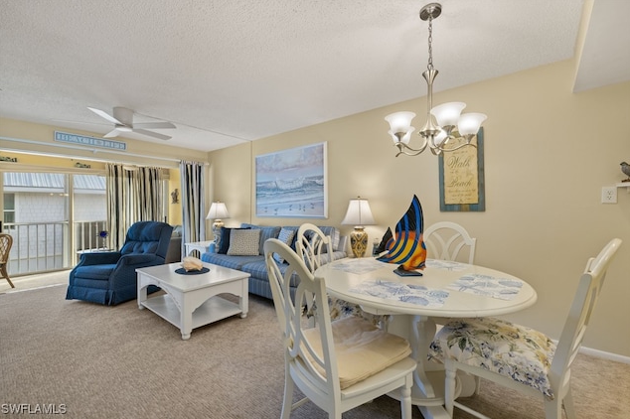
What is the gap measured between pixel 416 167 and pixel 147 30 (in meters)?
2.58

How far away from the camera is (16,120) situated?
3.47m

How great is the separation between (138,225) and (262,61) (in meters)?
3.15

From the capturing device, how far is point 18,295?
138 inches

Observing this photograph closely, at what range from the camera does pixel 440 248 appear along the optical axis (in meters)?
2.71

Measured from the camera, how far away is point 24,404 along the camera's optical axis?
5.13 ft

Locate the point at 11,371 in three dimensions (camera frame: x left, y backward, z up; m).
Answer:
(2.07, -1.86, -1.11)

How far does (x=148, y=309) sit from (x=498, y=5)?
395cm

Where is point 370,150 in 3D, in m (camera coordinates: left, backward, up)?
(-0.67, -3.28, 0.72)

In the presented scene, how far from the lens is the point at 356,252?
3095mm

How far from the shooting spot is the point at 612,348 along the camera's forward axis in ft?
6.62

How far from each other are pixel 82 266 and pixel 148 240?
743 millimetres

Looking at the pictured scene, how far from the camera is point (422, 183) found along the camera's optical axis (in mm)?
2870

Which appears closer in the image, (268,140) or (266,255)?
(266,255)

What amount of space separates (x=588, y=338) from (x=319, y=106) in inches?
126

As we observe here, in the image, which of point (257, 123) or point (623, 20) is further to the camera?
point (257, 123)

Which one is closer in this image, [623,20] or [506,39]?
[623,20]

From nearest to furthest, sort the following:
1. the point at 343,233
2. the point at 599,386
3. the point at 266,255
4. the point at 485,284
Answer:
the point at 266,255 < the point at 485,284 < the point at 599,386 < the point at 343,233

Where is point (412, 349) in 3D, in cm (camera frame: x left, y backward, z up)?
(-57, -157, -82)

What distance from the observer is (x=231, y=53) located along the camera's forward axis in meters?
2.07

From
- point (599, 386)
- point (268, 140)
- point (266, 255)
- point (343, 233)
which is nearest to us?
point (266, 255)

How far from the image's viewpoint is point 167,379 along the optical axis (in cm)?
179

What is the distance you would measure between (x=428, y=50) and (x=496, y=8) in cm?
46
